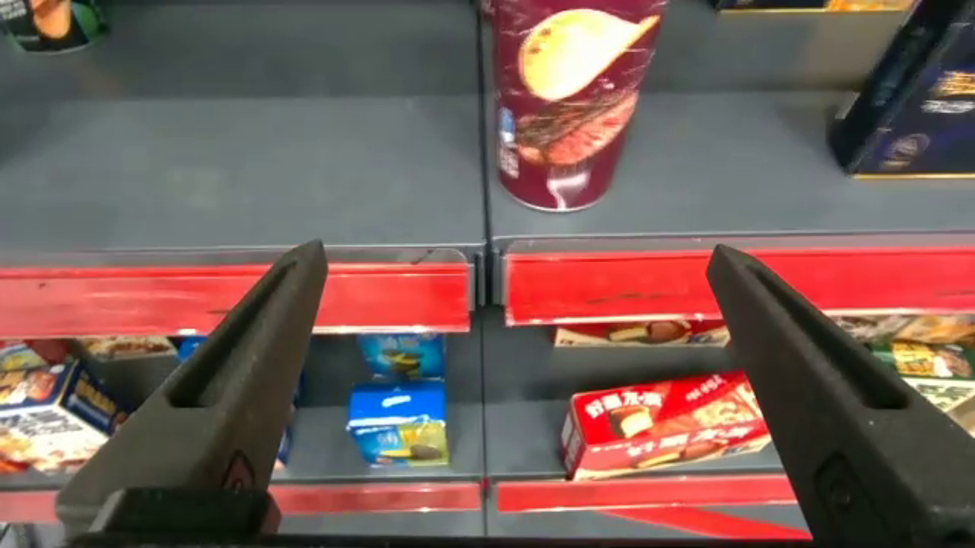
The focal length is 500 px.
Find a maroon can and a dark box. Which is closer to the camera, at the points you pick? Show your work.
Maroon can: pixel (573, 44), depth ≈ 19.5 cm
Dark box: pixel (902, 134), depth ≈ 25.0 cm
Comparison: 19.5 < 25.0
Answer: maroon can
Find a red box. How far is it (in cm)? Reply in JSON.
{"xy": [645, 426], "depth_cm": 47.5}
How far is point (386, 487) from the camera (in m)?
0.537
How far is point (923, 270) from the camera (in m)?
0.248
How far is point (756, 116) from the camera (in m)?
0.306
